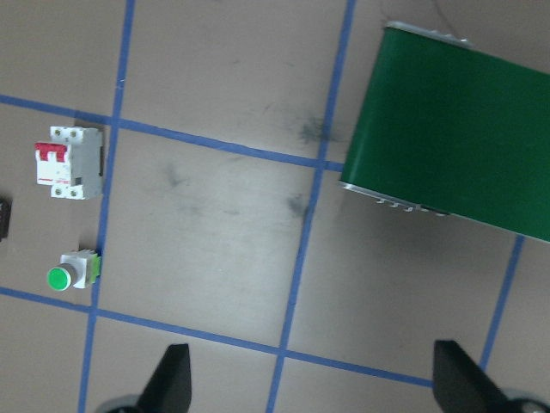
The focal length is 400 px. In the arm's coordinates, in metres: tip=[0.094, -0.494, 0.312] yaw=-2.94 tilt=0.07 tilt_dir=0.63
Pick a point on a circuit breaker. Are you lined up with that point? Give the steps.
Circuit breaker: pixel (70, 161)
Spot straight below the gripper: (305, 220)
Offset right in the picture ~ -0.244 m
Offset up in the picture ~ 0.072 m
Picture right, in the arm's axes = (cos(yaw), sin(yaw)) = (cos(-2.94), sin(-2.94)) = (-0.980, -0.200)
Picture up, in the arm's axes = (-sin(yaw), cos(yaw)) = (0.200, -0.980)
Move = offset right * picture right + offset up * picture up = -0.244 * (-0.980, -0.200) + 0.072 * (0.200, -0.980) = (0.254, -0.022) m
Goal = tip + move = (0.094, -0.494) + (0.254, -0.022) = (0.348, -0.516) m
Distance to move = sqrt(0.254**2 + (-0.022)**2) = 0.255 m
Lined up (within 0.02 m)? 0.255 >= 0.02, so no
